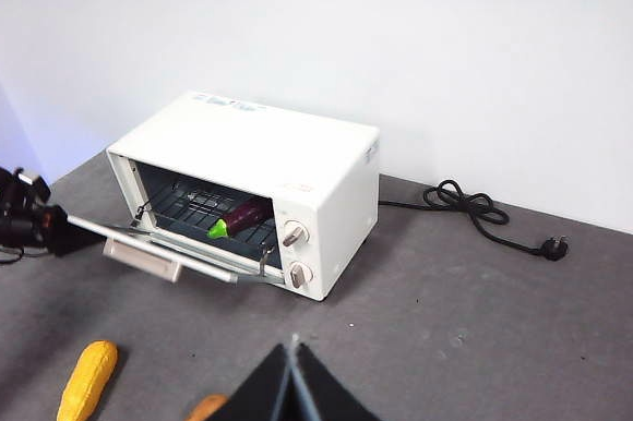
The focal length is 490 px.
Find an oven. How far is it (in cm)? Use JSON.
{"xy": [306, 143], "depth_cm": 69.8}
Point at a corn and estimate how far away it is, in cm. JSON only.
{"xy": [85, 384], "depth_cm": 63.6}
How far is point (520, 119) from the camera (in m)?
0.767
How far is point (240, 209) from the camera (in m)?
0.706
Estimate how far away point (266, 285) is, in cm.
78.4
